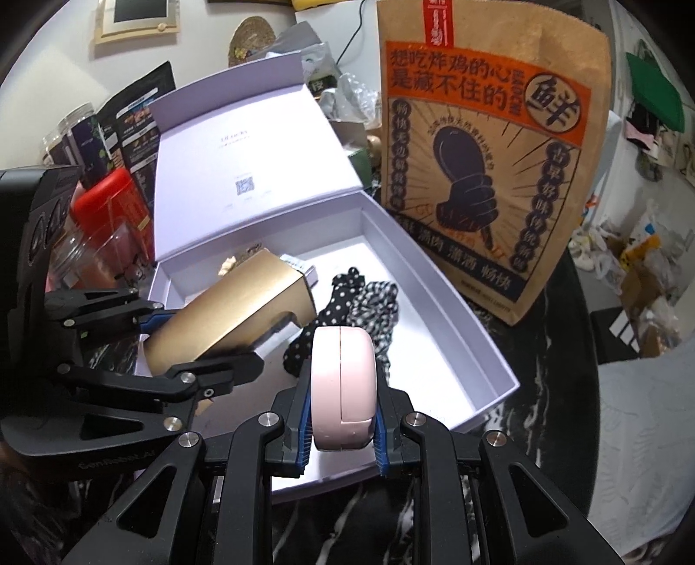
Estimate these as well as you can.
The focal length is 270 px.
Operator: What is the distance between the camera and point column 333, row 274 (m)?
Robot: 0.254 m.
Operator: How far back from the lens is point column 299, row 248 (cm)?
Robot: Roughly 27.4 cm from the viewpoint.
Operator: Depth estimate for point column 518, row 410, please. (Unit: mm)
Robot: 149 mm or so.
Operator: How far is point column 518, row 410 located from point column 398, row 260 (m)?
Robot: roughly 0.155 m
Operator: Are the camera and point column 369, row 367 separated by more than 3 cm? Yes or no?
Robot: yes
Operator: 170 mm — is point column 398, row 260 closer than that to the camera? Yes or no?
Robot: no
